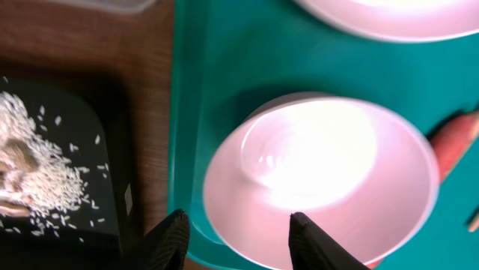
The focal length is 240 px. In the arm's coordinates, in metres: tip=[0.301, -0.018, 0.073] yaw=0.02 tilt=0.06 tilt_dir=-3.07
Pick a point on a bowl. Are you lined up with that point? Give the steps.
Bowl: at (326, 157)
Going straight down, the gripper lands at: (245, 147)
Offset right in the picture ≈ 0.050 m
Offset up in the picture ≈ -0.006 m
Picture right, in the arm's axes = (cos(yaw), sin(yaw)) = (cos(0.02), sin(0.02)) = (1.000, 0.020)
Picture up, in the arm's axes = (-sin(yaw), cos(yaw)) = (-0.020, 1.000)
Move = offset right · picture right + offset up · picture up = 0.050 · (1.000, 0.020) + (-0.006) · (-0.020, 1.000) = (0.050, -0.005) m
Target = tip + move = (0.301, -0.018) + (0.050, -0.005) = (0.351, -0.023) m
Distance to move = √(0.050² + (-0.005)²) = 0.050 m
Lined up (within 0.02 m)? 0.050 ≥ 0.02, so no
